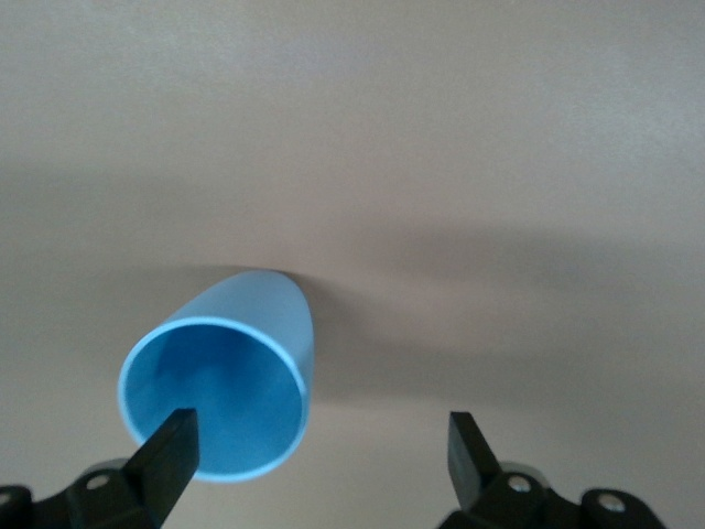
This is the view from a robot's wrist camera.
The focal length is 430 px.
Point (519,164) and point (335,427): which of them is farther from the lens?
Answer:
point (335,427)
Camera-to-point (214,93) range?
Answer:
24 cm
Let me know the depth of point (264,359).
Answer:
26 cm
